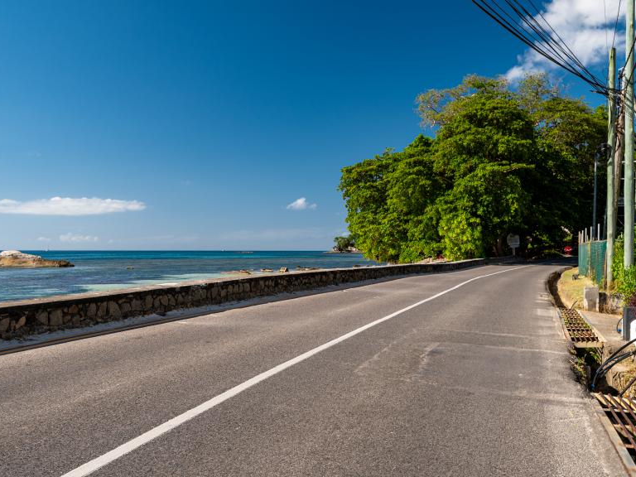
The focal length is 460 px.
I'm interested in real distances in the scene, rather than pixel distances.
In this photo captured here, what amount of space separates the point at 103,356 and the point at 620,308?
38.6ft

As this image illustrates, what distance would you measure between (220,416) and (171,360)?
2.30m

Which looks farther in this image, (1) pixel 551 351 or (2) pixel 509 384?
(1) pixel 551 351

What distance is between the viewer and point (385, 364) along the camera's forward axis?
6.12 meters

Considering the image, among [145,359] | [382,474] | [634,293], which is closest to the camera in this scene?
[382,474]

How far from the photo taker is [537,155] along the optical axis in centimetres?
4402

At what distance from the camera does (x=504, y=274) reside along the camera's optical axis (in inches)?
1036

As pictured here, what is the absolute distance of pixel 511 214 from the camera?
39013 mm

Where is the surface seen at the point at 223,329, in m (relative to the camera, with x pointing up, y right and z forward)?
(-1.69, -1.76, 8.59)

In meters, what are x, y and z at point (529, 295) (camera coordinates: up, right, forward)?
(-1.94, 7.24, 15.59)

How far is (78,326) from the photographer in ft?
26.8

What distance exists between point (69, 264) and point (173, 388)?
77.9 meters

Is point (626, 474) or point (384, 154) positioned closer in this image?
point (626, 474)

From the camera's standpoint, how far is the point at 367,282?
66.6 feet

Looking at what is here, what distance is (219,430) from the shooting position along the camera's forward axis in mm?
3860

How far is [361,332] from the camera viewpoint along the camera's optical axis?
27.4 feet

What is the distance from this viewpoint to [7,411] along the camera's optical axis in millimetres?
4300

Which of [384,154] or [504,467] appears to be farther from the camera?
[384,154]

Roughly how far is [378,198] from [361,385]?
47.7 metres

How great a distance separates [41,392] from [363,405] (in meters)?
3.35

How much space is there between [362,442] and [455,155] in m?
42.4

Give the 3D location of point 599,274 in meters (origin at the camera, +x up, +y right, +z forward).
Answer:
(-1.31, 10.26, 16.59)

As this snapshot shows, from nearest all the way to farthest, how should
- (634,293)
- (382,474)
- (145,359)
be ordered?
(382,474) → (145,359) → (634,293)
